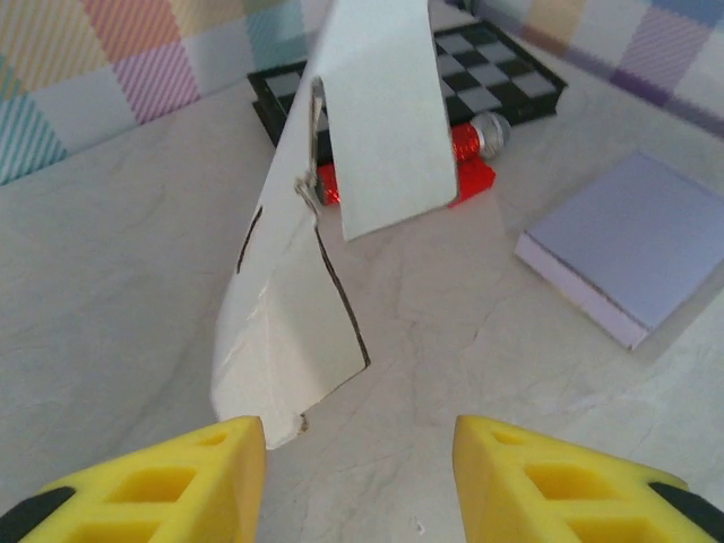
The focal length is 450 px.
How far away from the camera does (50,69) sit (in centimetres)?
46.1

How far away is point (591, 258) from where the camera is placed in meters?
0.396

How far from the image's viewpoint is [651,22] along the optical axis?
61.2 centimetres

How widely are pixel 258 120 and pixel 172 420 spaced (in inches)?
14.88

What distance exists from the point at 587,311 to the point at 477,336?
10.6cm

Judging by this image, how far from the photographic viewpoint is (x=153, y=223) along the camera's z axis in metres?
0.462

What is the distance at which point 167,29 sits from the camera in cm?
51.2

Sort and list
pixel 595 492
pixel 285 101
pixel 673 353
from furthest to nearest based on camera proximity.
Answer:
pixel 285 101 → pixel 673 353 → pixel 595 492

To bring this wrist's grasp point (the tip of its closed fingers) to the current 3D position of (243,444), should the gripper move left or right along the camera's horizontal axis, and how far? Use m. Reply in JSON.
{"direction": "left", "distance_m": 0.021}

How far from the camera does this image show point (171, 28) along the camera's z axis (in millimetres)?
514

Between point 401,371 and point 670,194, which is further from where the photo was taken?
point 670,194

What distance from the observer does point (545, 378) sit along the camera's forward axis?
1.208 feet

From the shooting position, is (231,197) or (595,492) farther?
(231,197)

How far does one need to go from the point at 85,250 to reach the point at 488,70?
512 millimetres

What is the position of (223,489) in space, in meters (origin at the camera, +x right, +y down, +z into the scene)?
(-0.020, 0.033, 0.067)

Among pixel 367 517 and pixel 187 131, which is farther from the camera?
pixel 187 131

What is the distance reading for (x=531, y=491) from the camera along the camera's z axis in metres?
0.062

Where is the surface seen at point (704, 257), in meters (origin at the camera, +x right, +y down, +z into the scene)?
(0.319, -0.014, 0.402)

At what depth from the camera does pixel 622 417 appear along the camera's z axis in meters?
0.349

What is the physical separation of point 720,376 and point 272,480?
1.234ft

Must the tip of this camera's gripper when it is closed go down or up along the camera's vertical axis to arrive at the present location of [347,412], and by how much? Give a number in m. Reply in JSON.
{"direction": "down", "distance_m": 0.075}

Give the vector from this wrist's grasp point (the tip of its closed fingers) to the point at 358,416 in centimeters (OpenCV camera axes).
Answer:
(0.1, 7.8, 25.6)

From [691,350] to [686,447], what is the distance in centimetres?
9.1

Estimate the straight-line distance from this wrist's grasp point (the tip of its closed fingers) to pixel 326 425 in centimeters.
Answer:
26.6

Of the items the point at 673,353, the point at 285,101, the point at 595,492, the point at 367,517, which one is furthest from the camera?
the point at 285,101

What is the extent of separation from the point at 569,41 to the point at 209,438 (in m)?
0.835

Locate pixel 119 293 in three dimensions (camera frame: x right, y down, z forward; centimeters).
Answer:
(-22.0, 1.9, 41.2)
